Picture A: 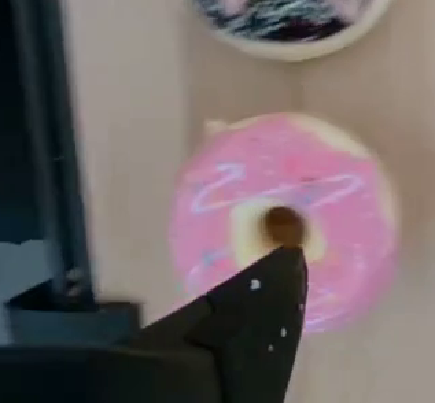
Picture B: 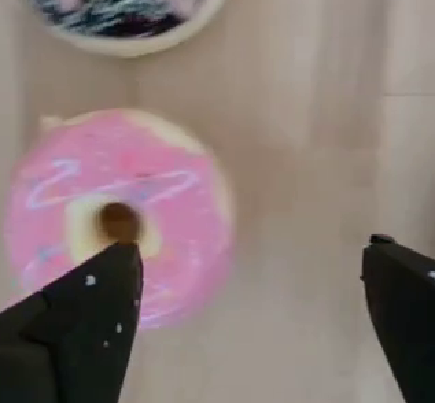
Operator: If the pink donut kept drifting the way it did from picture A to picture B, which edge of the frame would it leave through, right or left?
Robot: left
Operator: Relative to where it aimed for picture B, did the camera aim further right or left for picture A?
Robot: left
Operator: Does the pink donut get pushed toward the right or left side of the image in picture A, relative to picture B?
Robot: right
